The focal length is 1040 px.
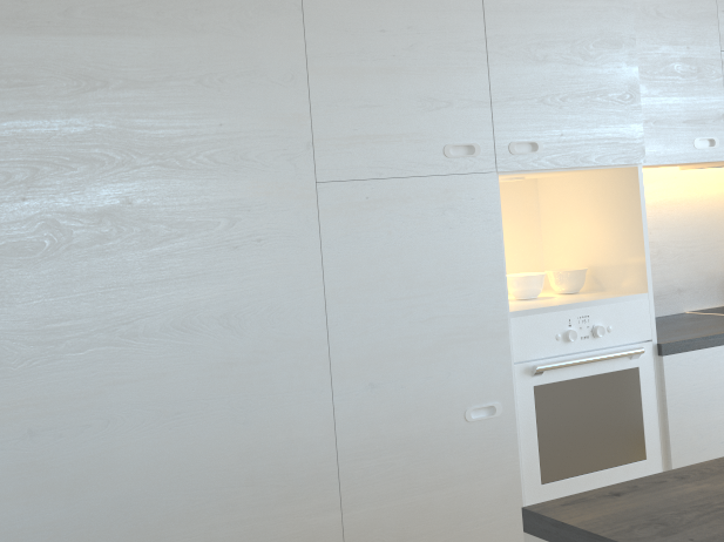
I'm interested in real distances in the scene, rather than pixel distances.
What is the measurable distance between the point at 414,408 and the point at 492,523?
442 millimetres

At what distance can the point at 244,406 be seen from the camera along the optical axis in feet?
9.10

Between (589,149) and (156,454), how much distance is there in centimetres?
163

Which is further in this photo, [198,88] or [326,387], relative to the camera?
[326,387]

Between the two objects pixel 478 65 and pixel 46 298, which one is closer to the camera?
pixel 46 298

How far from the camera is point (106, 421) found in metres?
2.61

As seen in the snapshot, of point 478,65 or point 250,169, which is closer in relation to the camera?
point 250,169

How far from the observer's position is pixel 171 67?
267cm

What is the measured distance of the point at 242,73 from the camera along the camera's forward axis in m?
2.76

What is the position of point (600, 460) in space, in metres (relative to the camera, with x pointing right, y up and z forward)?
(0.76, -0.60, 3.33)

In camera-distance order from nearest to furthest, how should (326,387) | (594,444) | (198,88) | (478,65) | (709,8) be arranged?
(198,88), (326,387), (478,65), (594,444), (709,8)

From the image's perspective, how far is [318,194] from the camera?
2863mm

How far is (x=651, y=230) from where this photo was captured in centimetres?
417

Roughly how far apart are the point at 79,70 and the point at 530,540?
1.60m

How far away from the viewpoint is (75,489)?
2583 millimetres

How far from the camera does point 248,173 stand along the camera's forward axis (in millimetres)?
2770

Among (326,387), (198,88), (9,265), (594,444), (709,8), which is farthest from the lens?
(709,8)

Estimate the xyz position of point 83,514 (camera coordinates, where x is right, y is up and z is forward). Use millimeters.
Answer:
(-672, -586, 2591)

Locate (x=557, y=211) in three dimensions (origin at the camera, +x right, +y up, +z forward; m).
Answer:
(0.73, 0.22, 3.81)

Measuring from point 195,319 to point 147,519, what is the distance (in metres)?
0.51

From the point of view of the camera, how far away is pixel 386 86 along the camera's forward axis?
116 inches

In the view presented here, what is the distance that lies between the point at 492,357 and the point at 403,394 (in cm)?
32

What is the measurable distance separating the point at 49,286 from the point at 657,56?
230 cm
